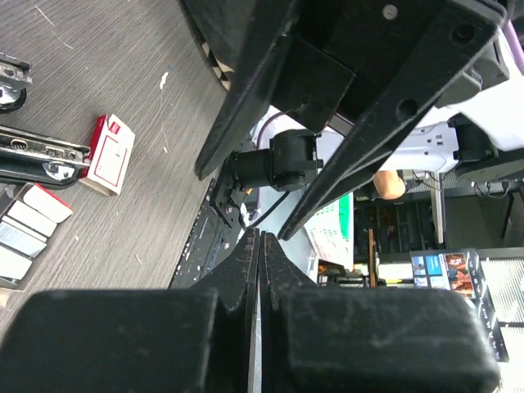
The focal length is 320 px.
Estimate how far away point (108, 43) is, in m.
0.33
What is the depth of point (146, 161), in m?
0.36
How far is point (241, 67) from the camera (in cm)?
15.1
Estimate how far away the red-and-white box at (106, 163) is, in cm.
30.7
